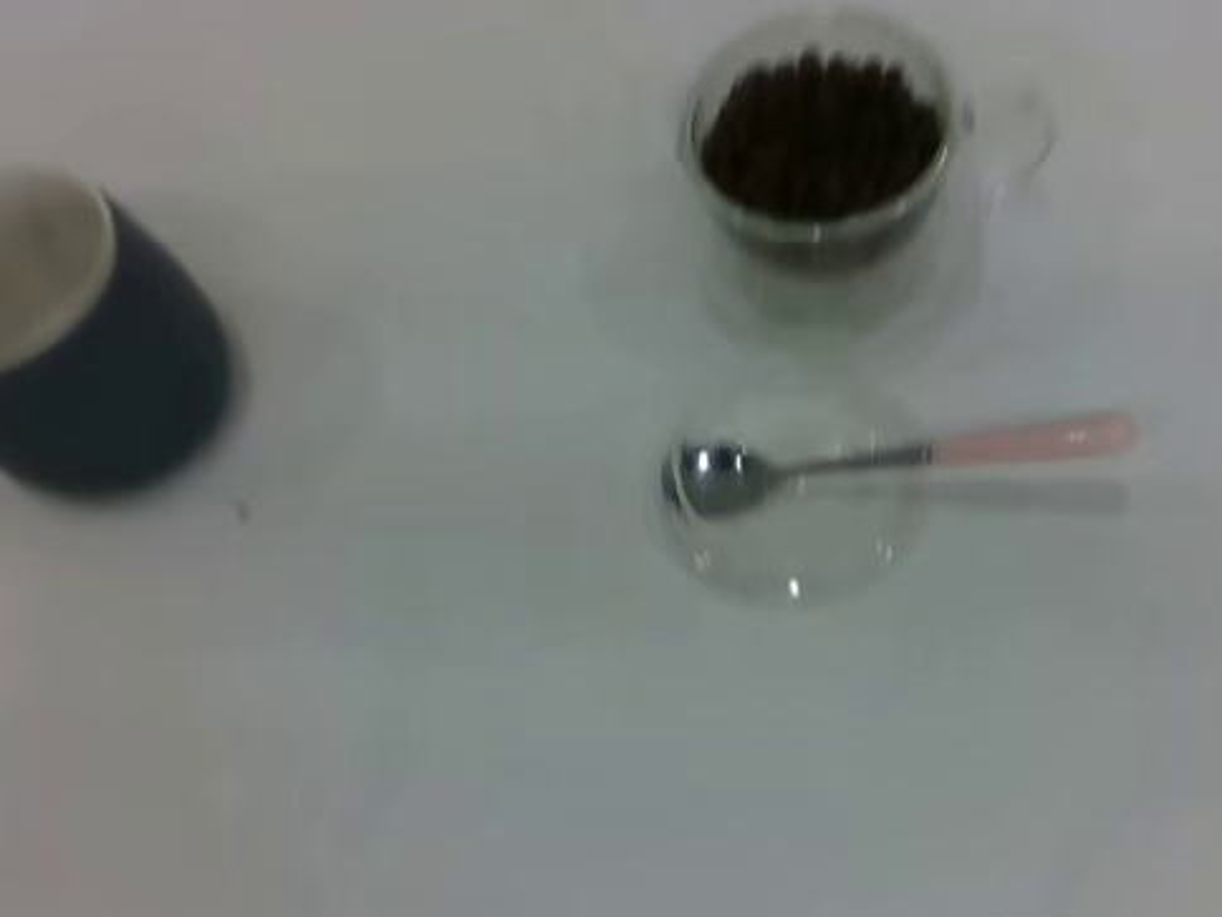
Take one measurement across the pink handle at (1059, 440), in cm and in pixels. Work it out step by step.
Physical size ≈ 6.5 cm
Edge pixels: (932, 458), (1135, 430)
Size in the image = √((1135 - 932)² + (458 - 430)²) = 205 px
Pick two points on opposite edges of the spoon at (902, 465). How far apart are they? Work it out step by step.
Physical size ≈ 15.2 cm
Edge pixels: (662, 485), (1130, 448)
Size in the image = √((1130 - 662)² + (485 - 448)²) = 469 px
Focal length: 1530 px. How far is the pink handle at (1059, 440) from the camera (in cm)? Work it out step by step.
Distance from the camera = focal length · physical size / size in the image = 1530 · 6.5 / 205 = 48.5 cm
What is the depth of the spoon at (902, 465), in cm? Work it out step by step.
Distance from the camera = focal length · physical size / size in the image = 1530 · 15.2 / 469 = 49.6 cm
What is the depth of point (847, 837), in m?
0.458
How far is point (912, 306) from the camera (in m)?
0.527
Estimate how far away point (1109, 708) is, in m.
0.463
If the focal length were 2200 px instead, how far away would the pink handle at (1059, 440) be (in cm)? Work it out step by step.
Distance from the camera = focal length · physical size / size in the image = 2200 · 6.5 / 205 = 69.8 cm
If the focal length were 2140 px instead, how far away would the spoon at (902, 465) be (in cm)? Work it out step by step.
Distance from the camera = focal length · physical size / size in the image = 2140 · 15.2 / 469 = 69.4 cm
